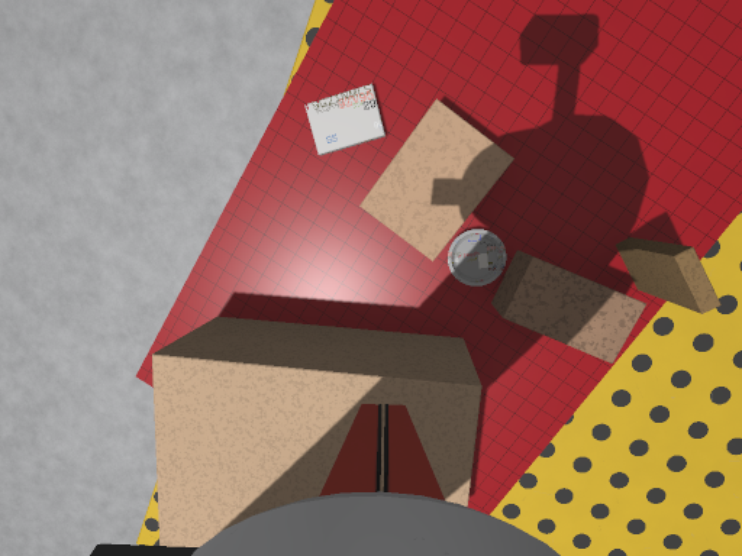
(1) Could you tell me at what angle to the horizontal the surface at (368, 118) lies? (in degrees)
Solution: 0
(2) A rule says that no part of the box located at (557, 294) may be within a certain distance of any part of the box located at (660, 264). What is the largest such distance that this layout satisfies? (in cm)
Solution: 1.7
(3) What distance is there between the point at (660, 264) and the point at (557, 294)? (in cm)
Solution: 7.2
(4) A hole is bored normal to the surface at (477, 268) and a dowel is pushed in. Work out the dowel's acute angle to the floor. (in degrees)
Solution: 89
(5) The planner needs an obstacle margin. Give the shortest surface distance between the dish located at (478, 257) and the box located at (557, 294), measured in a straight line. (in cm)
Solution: 0.5
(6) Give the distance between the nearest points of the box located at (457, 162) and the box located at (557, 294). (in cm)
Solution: 5.6
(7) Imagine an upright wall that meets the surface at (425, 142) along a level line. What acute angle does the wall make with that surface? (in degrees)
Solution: 90
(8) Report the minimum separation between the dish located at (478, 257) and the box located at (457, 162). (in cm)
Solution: 0.6
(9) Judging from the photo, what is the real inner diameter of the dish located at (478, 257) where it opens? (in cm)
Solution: 4.4
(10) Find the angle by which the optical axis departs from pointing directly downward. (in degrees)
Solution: 12
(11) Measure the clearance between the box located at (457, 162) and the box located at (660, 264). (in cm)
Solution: 11.9
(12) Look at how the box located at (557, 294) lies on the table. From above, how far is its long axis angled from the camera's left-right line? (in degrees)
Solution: 22
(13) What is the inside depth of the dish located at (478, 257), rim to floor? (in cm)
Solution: 0.6
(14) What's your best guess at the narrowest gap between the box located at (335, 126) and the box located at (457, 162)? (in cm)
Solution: 2.0
